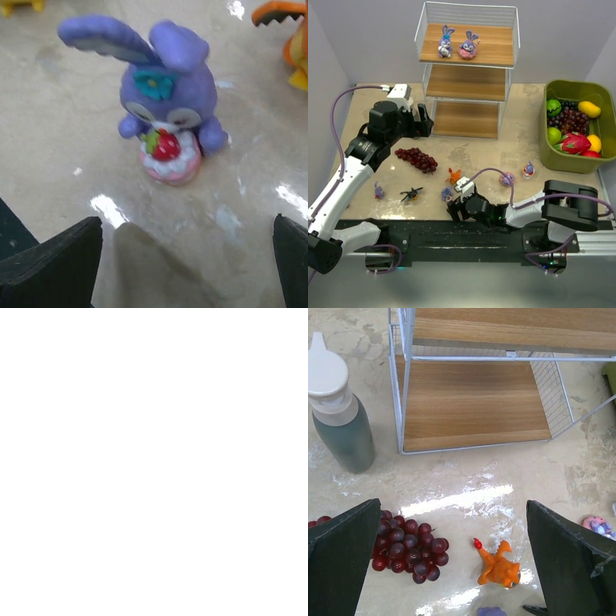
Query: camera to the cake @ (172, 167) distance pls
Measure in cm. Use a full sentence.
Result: The estimated depth of the cake @ (172, 167) from the camera is 14 cm.
